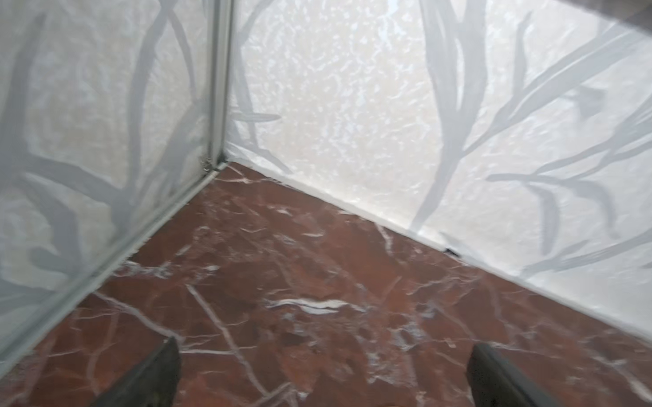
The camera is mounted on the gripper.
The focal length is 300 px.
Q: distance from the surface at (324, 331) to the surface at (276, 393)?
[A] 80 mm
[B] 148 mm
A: [A]
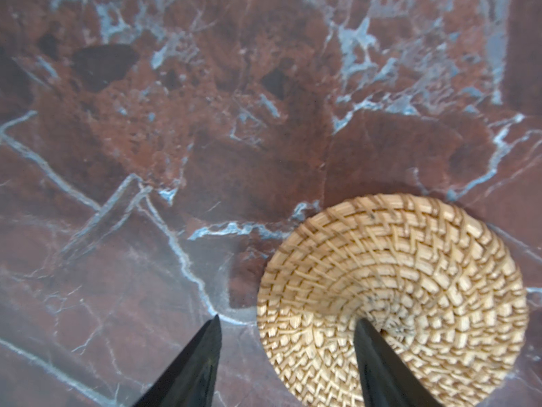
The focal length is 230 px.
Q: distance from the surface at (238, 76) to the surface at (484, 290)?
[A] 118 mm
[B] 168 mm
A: [A]
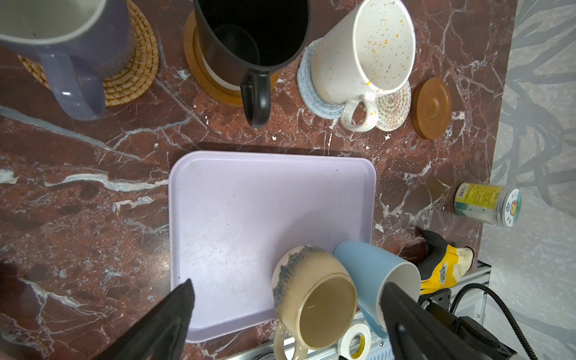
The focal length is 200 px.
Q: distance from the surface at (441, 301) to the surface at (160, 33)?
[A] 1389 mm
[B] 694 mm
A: [B]
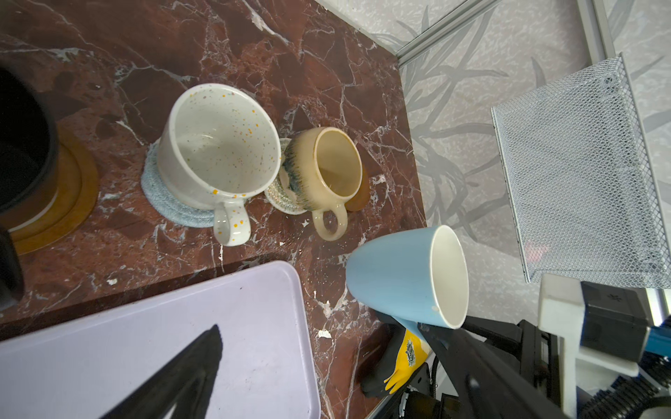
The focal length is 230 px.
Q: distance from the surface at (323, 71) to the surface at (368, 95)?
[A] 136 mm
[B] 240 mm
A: [A]
